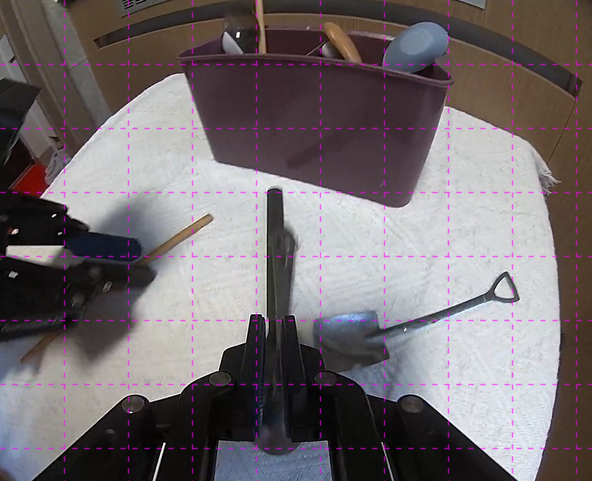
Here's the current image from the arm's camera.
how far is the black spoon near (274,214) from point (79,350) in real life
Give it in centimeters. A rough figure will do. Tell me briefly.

approx 17 cm

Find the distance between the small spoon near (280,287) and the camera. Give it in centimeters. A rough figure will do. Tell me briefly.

About 16 cm from the camera.

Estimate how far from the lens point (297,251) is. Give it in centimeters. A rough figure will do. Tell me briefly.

Approximately 18 cm.

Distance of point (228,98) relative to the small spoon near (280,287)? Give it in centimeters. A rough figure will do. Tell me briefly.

roughly 13 cm

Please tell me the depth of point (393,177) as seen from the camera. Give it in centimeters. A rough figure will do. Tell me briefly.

Estimated at 18 cm.

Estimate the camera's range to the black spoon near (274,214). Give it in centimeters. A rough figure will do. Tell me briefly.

20 cm or so.

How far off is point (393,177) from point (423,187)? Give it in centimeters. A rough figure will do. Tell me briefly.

Just about 5 cm.

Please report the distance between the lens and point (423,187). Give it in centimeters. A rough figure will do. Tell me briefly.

I'd estimate 21 cm.

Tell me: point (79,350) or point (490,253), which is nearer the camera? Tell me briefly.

Point (79,350) is the nearer one.

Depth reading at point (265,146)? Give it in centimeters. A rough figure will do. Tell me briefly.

20 cm.

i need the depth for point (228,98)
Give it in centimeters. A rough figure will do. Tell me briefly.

Roughly 18 cm from the viewpoint.

